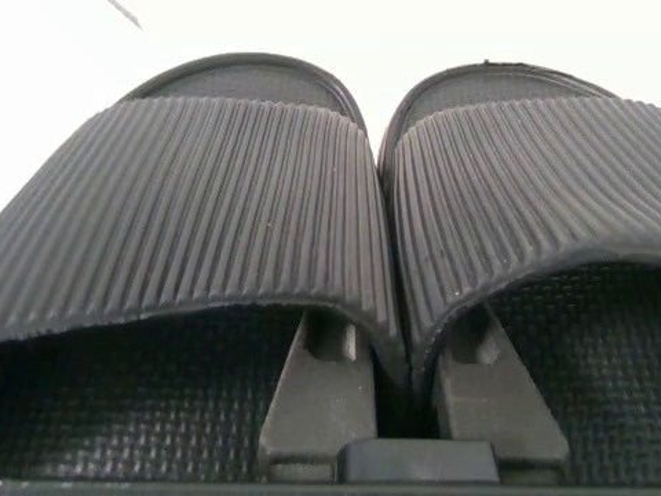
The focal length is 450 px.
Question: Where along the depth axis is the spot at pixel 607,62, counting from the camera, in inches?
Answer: Depth: 12 inches.

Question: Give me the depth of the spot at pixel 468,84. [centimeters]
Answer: The camera is 14 centimeters from the spot at pixel 468,84.

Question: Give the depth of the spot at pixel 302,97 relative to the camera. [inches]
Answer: That's 5 inches.

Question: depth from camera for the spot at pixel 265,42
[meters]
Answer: It's about 0.32 meters away.

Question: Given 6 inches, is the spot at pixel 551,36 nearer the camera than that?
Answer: nope

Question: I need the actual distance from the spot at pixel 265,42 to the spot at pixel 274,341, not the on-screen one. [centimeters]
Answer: Straight line: 28 centimeters.

